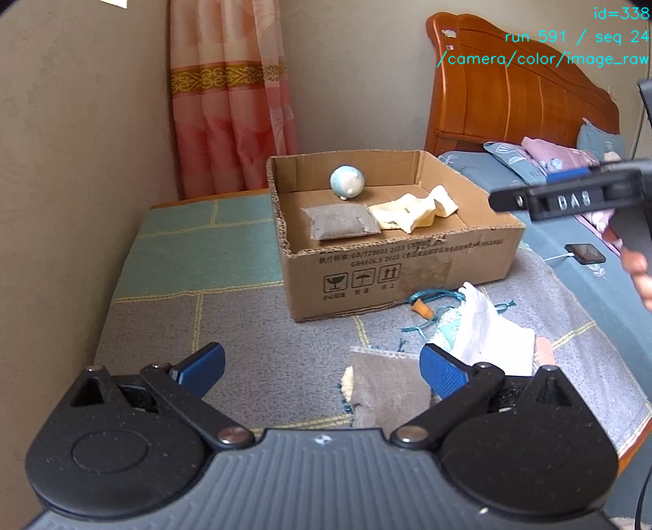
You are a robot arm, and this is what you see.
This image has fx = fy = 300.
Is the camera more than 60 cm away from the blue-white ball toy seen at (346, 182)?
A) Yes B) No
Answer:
B)
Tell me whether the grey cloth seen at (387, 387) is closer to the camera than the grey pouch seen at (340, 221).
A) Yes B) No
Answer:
A)
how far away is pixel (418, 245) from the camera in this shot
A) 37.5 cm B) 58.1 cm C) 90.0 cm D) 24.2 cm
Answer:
D)
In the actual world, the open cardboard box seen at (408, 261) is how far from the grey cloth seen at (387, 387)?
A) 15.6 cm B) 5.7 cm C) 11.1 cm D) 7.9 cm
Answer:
C)
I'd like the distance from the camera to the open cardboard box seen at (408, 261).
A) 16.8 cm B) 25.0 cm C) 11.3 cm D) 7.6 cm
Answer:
B)
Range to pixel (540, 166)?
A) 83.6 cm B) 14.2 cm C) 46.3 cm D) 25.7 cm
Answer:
A)
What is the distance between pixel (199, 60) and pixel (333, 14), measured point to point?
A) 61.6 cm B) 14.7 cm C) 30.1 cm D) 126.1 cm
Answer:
A)
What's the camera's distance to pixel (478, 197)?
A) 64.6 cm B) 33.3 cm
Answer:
B)
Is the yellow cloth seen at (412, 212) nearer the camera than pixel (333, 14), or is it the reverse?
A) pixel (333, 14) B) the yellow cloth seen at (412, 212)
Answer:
B)
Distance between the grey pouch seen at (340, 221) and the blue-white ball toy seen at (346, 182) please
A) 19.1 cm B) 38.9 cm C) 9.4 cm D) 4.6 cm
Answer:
C)
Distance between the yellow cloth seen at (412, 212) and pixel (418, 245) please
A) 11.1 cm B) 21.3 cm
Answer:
A)
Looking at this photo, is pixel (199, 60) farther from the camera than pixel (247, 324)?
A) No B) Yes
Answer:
B)
